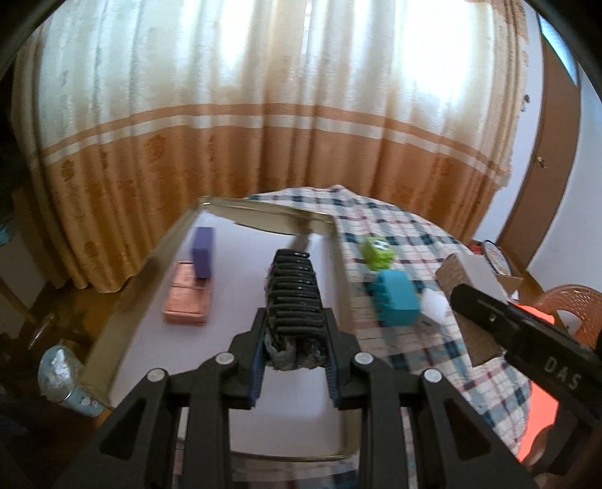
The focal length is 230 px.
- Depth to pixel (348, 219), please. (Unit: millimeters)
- 401 millimeters, roughly.
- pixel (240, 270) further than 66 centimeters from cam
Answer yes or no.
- no
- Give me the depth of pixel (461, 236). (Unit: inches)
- Around 30.6 inches.
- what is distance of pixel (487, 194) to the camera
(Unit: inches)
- Its depth is about 25.1 inches.
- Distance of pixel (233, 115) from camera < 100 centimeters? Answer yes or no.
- yes
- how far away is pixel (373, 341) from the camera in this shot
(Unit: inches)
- It's 8.8 inches away.
